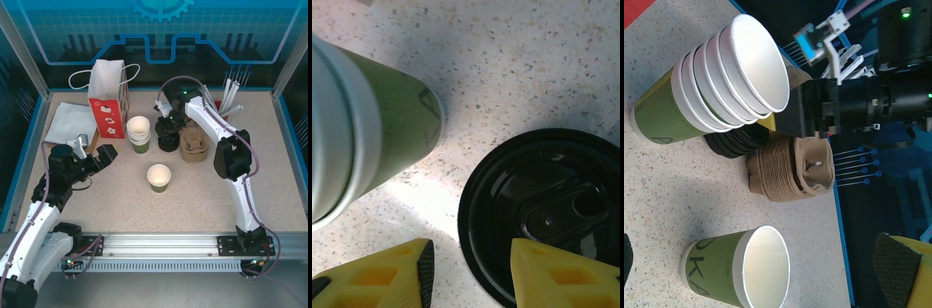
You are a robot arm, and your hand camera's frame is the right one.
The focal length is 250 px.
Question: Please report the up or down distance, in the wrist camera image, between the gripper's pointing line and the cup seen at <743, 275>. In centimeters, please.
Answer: 13.2 cm down

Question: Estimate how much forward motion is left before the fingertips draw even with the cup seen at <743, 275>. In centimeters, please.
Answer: ~8.8 cm

